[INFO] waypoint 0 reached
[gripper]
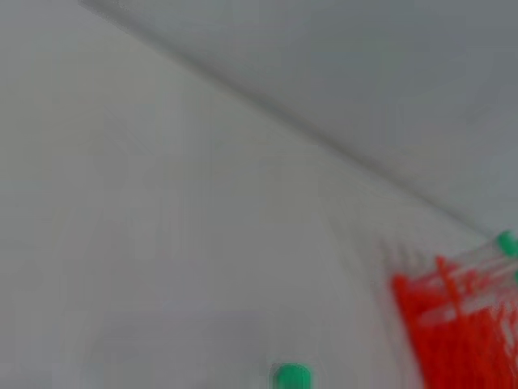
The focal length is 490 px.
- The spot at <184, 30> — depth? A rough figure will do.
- 43 centimeters.
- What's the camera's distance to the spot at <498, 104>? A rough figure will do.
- 50 centimeters.
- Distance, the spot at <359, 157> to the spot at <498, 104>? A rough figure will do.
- 15 centimeters.
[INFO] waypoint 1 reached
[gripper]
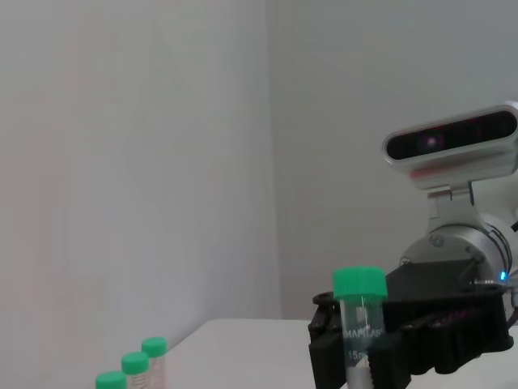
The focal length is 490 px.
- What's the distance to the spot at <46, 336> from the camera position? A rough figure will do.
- 57 centimeters.
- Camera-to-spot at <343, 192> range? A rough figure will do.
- 106 centimeters.
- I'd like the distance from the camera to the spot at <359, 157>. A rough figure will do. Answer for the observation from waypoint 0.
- 56 centimeters.
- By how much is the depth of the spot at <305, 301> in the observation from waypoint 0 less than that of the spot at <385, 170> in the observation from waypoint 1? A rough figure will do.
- 62 centimeters.
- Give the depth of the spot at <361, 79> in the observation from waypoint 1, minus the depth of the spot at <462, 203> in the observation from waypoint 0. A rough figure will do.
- 39 centimeters.
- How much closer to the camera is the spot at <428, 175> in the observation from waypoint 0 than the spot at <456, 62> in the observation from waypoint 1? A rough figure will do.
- 35 centimeters.
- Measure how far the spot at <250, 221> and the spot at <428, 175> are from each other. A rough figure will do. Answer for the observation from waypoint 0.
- 30 centimeters.
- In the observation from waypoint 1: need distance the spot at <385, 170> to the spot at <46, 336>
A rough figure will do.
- 71 centimeters.
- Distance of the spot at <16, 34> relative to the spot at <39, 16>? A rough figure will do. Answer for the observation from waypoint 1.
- 4 centimeters.
